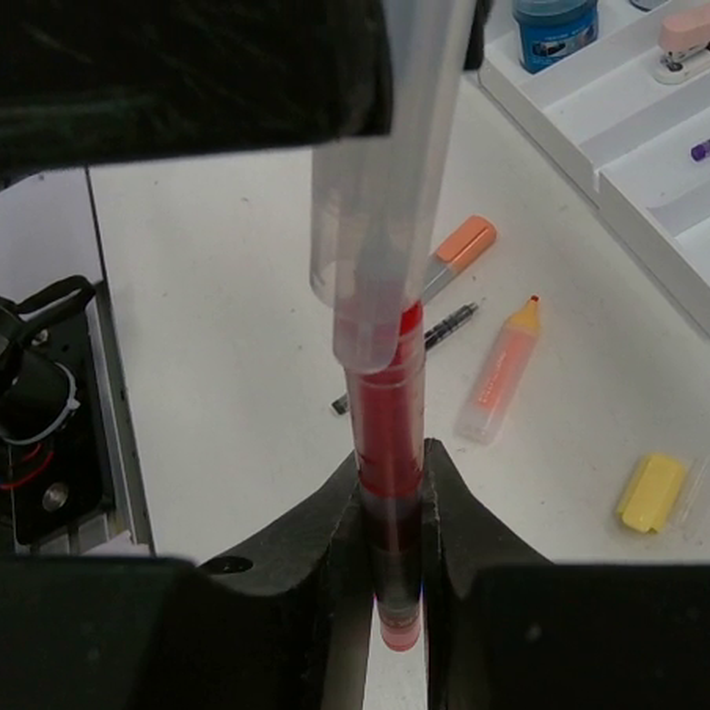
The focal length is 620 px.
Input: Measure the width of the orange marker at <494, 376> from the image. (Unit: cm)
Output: 2.4 centimeters
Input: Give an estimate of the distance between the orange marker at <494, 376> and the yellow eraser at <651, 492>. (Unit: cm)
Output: 11.2 centimeters
